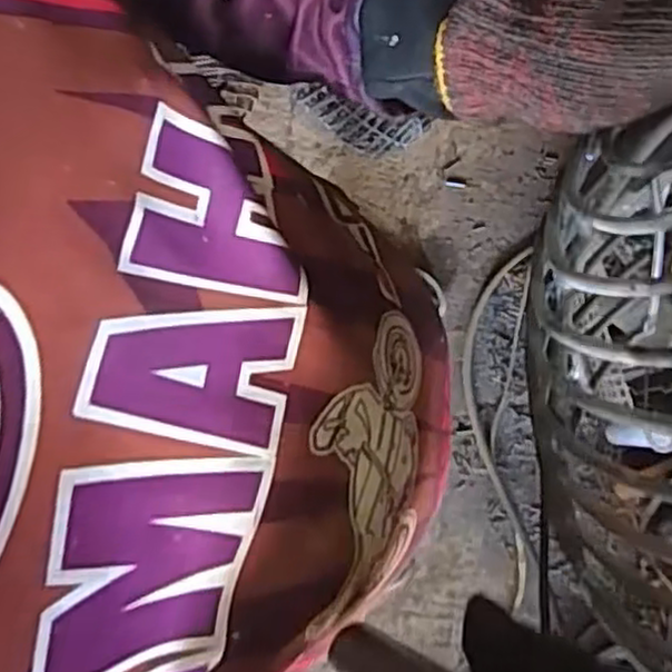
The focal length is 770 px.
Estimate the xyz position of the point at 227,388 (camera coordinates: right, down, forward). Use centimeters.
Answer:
(-3.3, 1.4, 28.1)

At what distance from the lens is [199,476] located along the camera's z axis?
0.915 ft

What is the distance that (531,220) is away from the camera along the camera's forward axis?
131.1 cm

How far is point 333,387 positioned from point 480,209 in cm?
108.4

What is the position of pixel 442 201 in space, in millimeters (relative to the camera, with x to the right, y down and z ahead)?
(193, -243, 1340)

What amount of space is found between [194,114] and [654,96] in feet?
0.48

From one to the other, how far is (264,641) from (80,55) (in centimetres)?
21.2

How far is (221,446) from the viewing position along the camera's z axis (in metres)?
0.28

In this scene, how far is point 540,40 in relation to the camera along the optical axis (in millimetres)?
229

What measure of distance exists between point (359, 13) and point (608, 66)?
98mm

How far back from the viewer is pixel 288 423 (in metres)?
0.30

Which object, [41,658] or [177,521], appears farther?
[177,521]

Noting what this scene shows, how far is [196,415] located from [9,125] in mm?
116

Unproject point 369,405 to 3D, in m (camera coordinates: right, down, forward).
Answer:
(0.016, 0.024, 0.322)

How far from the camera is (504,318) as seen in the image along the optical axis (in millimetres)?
1304

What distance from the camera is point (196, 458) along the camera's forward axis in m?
0.28

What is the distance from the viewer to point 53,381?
0.23m

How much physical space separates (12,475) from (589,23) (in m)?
0.20

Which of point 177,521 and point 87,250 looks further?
point 177,521

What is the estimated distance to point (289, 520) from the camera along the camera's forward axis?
11.98 inches

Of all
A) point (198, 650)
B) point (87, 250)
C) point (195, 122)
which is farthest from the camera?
point (198, 650)

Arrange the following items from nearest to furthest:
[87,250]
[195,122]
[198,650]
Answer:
[87,250]
[195,122]
[198,650]
